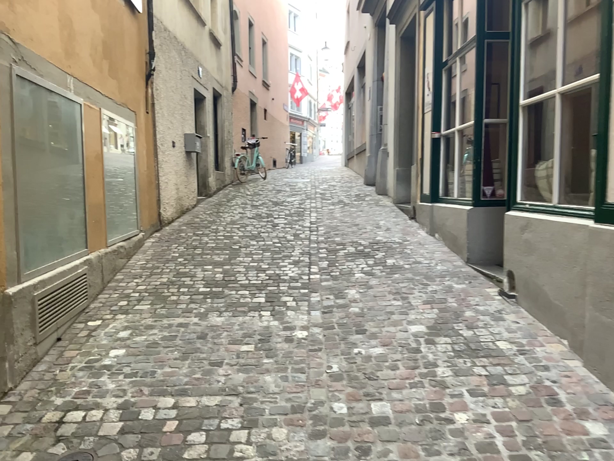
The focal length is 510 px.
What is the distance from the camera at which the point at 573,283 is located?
2.92 metres

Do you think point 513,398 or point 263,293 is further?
point 263,293

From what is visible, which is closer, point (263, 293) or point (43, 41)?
point (43, 41)

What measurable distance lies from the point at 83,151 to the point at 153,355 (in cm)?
191

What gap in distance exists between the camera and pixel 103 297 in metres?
4.23

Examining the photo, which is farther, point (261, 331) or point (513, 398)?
point (261, 331)

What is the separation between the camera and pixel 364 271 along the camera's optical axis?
15.6 ft

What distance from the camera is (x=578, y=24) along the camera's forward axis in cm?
358

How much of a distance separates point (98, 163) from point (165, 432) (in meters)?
2.77

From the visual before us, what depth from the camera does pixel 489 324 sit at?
11.1 feet

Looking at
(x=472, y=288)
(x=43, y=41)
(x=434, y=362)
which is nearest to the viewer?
(x=434, y=362)

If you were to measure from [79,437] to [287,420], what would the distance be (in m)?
0.96

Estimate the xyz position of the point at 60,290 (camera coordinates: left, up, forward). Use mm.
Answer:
(1620, -400, 3426)

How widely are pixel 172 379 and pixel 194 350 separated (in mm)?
360

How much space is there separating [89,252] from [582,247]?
350cm

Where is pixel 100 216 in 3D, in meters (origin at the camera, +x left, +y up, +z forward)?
(1.74, 0.13, 4.42)

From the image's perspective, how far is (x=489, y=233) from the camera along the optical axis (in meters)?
4.55

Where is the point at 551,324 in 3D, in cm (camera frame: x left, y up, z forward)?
(-158, -59, 324)

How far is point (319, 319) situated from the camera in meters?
3.65

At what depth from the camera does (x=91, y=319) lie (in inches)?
148

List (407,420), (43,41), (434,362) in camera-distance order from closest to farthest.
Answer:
(407,420) < (434,362) < (43,41)

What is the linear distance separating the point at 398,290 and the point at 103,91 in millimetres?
3142

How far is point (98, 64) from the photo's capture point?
4.50 m
